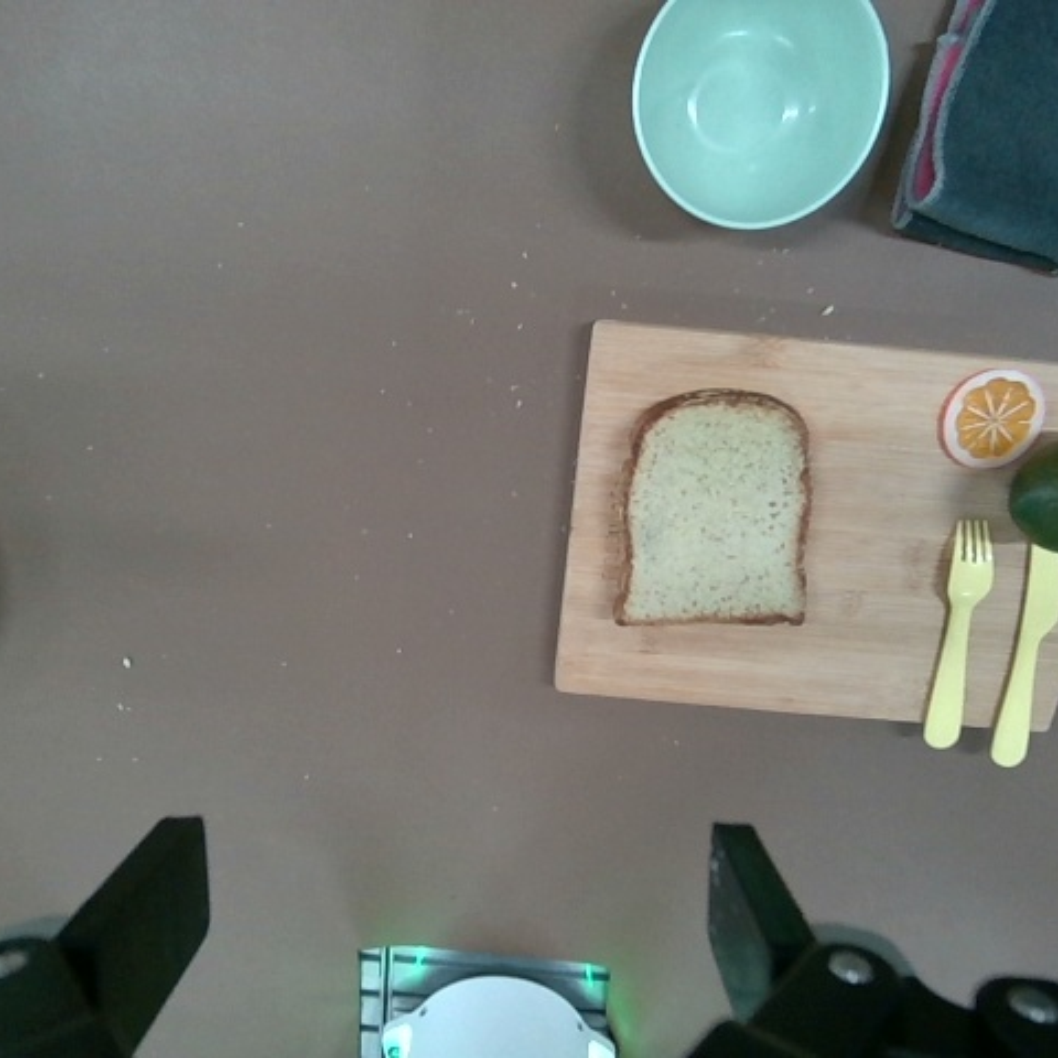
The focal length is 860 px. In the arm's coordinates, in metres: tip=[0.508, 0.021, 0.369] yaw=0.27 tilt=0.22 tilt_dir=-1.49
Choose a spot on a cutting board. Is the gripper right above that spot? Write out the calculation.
Cutting board: pixel (893, 497)
Going straight down, the gripper lands at: (523, 432)
Gap right in the image ≈ 0.219 m
Gap up in the image ≈ -0.036 m
Image right, in the arm's axes = (cos(yaw), sin(yaw)) = (cos(0.27), sin(0.27)) = (0.964, 0.267)
Image up, in the arm's axes = (-sin(yaw), cos(yaw)) = (-0.267, 0.964)
Move = gap right × image right + gap up × image up = 0.219 × (0.964, 0.267) + (-0.036) × (-0.267, 0.964) = (0.221, 0.024) m
Goal = tip + move = (0.508, 0.021) + (0.221, 0.024) = (0.729, 0.045) m
Distance to move = √(0.221² + 0.024²) = 0.222 m
Lined up (within 0.02 m)? 0.222 ≥ 0.02, so no
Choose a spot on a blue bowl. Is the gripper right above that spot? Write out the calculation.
Blue bowl: pixel (761, 98)
Going straight down, the gripper lands at: (523, 432)
Gap right in the image ≈ 0.123 m
Gap up in the image ≈ 0.179 m
Image right, in the arm's axes = (cos(yaw), sin(yaw)) = (cos(0.27), sin(0.27)) = (0.964, 0.267)
Image up, in the arm's axes = (-sin(yaw), cos(yaw)) = (-0.267, 0.964)
Move = gap right × image right + gap up × image up = 0.123 × (0.964, 0.267) + 0.179 × (-0.267, 0.964) = (0.071, 0.205) m
Goal = tip + move = (0.508, 0.021) + (0.071, 0.205) = (0.579, 0.226) m
Distance to move = √(0.071² + 0.205²) = 0.217 m
Lined up (within 0.02 m)? 0.217 ≥ 0.02, so no
